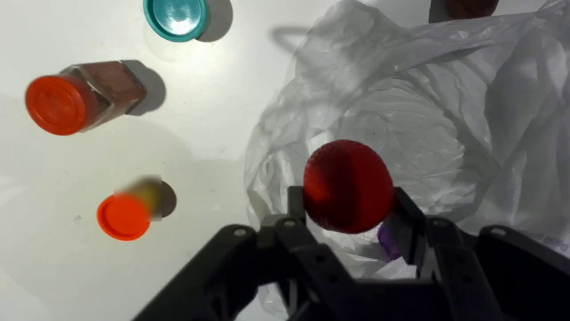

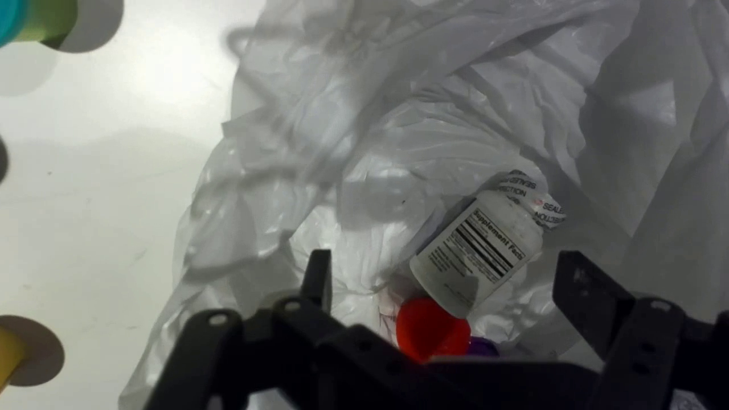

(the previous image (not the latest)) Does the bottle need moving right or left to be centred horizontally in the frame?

Right

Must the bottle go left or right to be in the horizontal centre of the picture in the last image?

Left

